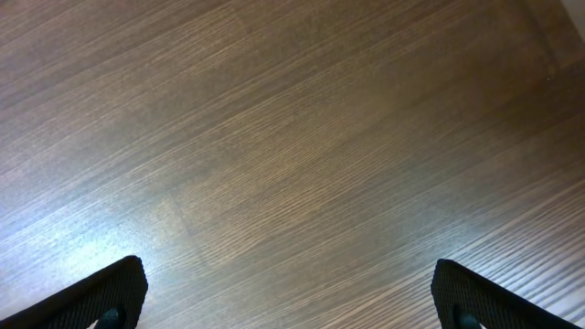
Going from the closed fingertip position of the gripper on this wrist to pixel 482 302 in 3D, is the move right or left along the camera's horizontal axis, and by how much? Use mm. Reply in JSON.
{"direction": "right", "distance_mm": 47}

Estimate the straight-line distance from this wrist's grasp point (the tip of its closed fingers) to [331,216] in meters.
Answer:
0.247

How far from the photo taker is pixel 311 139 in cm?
33.5

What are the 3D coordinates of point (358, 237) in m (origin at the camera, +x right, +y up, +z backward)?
(0.078, -0.084, -0.336)

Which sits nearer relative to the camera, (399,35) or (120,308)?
(120,308)

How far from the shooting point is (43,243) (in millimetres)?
341

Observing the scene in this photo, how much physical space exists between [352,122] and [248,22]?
0.535ft

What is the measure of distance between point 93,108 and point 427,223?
403 millimetres

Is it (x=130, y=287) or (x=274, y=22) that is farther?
(x=274, y=22)

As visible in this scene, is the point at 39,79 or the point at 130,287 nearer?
the point at 130,287

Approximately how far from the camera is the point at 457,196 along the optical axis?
0.334 m

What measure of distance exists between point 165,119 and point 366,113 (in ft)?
0.749

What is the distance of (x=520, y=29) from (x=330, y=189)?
0.280 m

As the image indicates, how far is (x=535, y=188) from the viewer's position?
333 mm

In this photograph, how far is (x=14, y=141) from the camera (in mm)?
340

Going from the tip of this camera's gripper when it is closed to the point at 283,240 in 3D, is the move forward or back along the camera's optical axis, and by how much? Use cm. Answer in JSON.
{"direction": "forward", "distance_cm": 24.3}

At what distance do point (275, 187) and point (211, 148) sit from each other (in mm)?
85

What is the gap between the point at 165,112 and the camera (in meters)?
0.337

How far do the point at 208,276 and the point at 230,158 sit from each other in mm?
138

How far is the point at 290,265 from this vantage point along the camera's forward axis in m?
0.338

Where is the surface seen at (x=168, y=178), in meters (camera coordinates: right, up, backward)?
(-0.138, -0.018, -0.338)

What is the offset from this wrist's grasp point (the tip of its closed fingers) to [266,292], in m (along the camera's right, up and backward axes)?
(-0.027, -0.114, -0.244)

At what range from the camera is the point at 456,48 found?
0.332m

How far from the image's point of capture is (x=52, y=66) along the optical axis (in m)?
0.337

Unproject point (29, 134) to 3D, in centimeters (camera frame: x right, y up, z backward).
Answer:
(-30.1, 3.3, -33.9)
